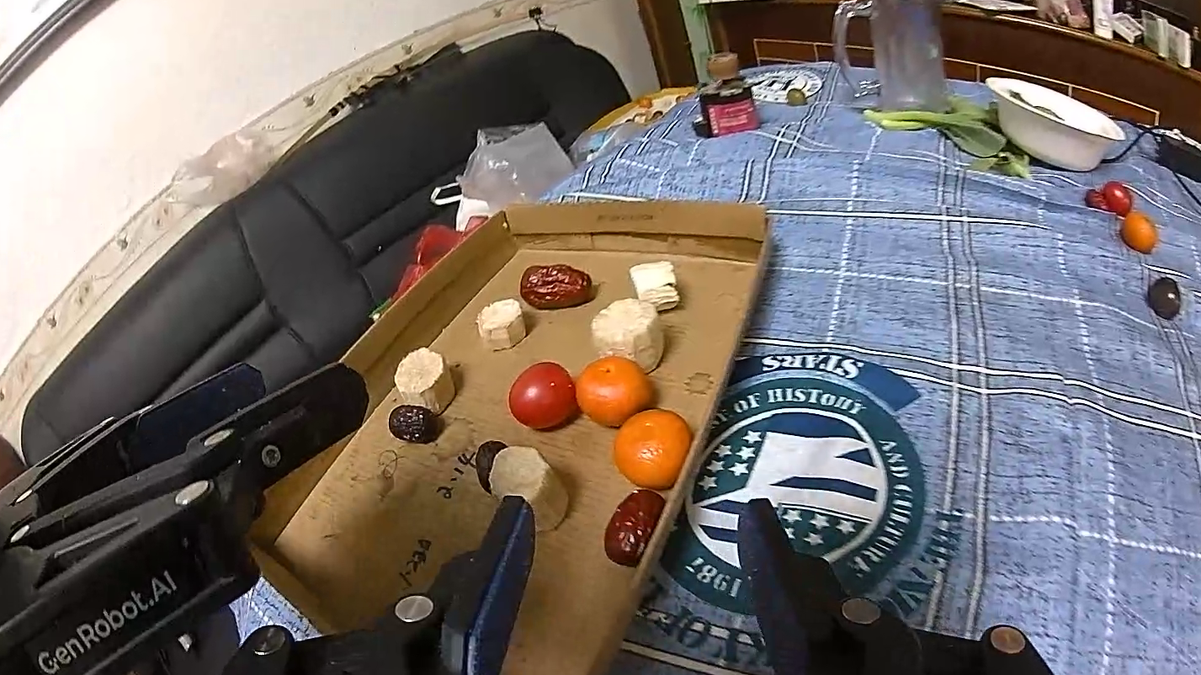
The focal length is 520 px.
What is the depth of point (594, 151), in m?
1.046
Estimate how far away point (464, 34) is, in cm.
116.3
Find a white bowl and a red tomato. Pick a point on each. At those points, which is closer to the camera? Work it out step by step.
White bowl: at (1026, 118), depth ≈ 31.2 cm
Red tomato: at (544, 388), depth ≈ 23.4 cm
Compare the depths: 23.4 < 31.2
Closer: red tomato
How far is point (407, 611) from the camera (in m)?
0.073
